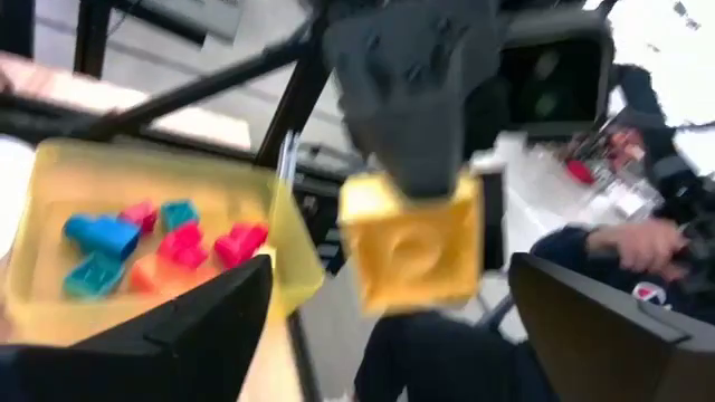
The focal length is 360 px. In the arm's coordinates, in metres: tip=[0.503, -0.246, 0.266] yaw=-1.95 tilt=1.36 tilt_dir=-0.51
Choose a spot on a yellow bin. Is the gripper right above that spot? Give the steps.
Yellow bin: at (145, 179)
Spot straight below the gripper: (394, 267)
Gap right in the picture ≈ -0.164 m
Gap up in the picture ≈ 0.287 m
Picture right, in the arm's axes = (cos(yaw), sin(yaw)) = (cos(-1.95), sin(-1.95)) = (-0.370, -0.929)
Picture up, in the arm's axes = (-sin(yaw), cos(yaw)) = (0.929, -0.370)
Move = gap right × picture right + gap up × picture up = -0.164 × (-0.370, -0.929) + 0.287 × (0.929, -0.370) = (0.327, 0.046) m
New position = tip + move = (0.503, -0.246) + (0.327, 0.046) = (0.830, -0.200) m
Length of the move = √(0.327² + 0.046²) = 0.330 m
Lined up (within 0.02 m)? 0.330 ≥ 0.02, so no
